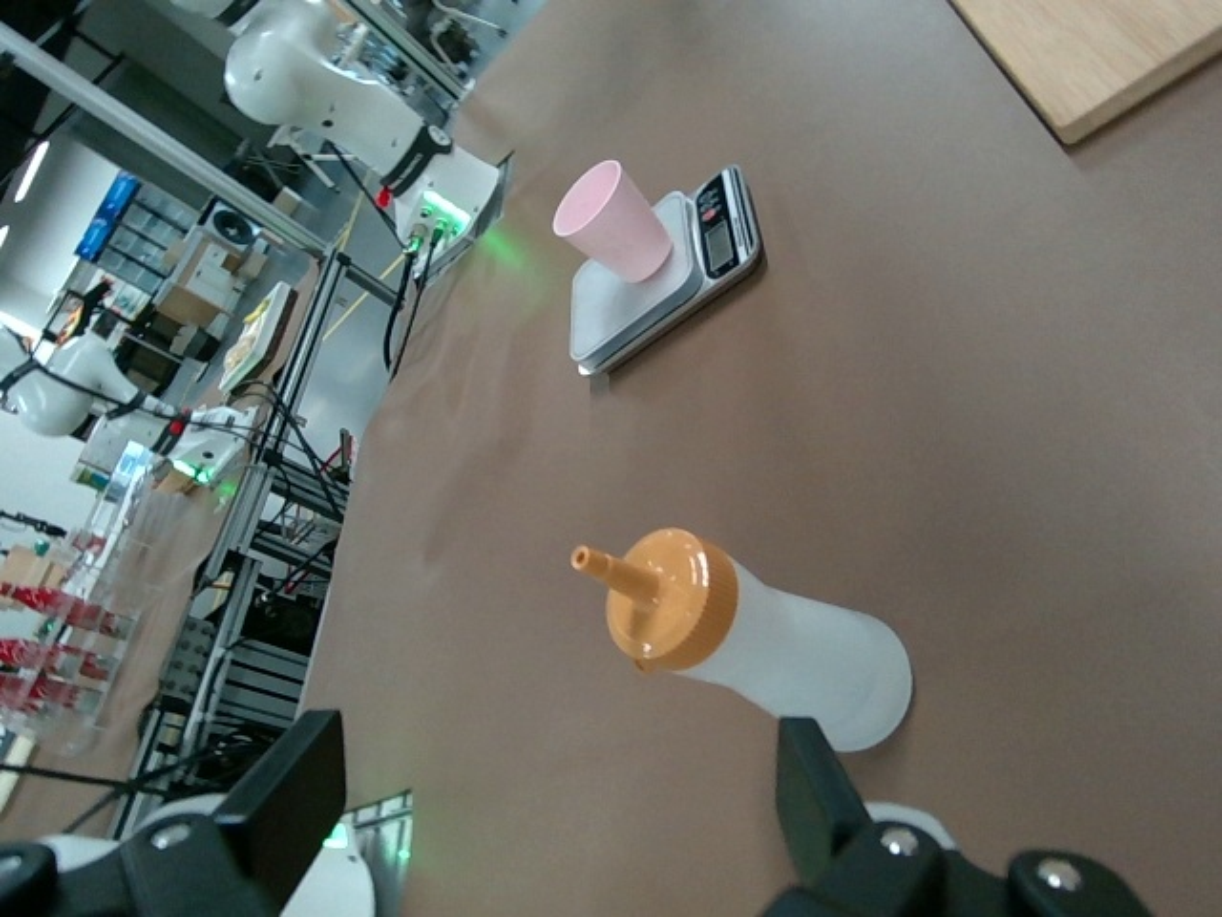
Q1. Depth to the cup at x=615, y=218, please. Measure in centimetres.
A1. 59.3

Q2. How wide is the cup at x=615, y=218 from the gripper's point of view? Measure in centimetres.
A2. 6.7

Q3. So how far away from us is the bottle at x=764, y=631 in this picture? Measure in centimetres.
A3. 28.6

